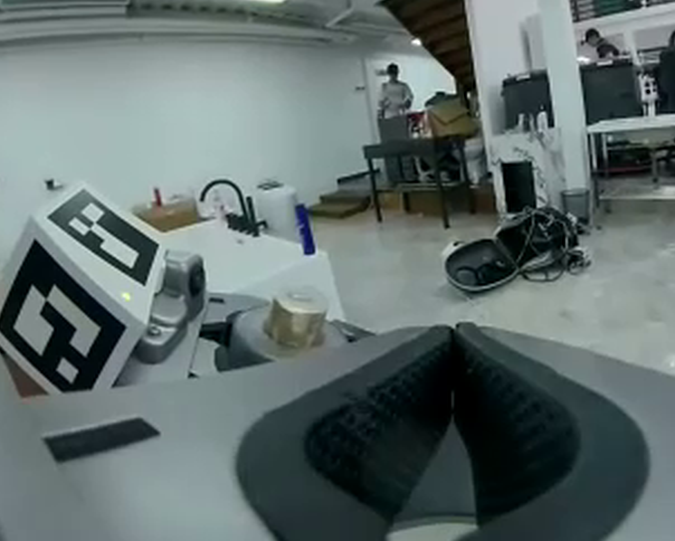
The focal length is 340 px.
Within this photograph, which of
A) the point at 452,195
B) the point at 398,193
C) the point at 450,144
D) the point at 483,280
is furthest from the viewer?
the point at 398,193

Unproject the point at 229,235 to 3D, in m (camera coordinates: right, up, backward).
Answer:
(-0.630, 0.181, -2.049)

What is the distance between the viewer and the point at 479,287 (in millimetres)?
2011

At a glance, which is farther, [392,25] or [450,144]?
[392,25]

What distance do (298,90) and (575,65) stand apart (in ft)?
13.560

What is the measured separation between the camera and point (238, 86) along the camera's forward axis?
449.5cm

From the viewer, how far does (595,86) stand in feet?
6.652

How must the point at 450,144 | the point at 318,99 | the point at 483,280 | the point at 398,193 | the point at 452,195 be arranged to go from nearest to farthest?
the point at 483,280
the point at 450,144
the point at 452,195
the point at 398,193
the point at 318,99

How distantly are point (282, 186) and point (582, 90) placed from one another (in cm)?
408.6

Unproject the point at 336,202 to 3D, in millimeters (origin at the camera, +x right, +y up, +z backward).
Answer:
(-37, 999, -5111)

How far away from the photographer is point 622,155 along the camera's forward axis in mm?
2141

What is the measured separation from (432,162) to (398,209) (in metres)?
1.118

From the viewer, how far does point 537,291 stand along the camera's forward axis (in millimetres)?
1835

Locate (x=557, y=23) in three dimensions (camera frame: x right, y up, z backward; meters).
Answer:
(1.762, 2.006, -1.866)

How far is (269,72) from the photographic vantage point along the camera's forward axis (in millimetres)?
4622

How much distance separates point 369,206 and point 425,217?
4.023ft

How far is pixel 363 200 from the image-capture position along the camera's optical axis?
15.817ft

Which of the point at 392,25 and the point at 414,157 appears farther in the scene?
the point at 392,25

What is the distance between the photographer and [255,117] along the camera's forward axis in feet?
15.618

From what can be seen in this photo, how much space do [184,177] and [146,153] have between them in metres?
0.585

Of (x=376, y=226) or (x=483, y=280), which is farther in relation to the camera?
(x=376, y=226)

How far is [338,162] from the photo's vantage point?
18.335 ft

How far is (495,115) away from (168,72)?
13.908 ft
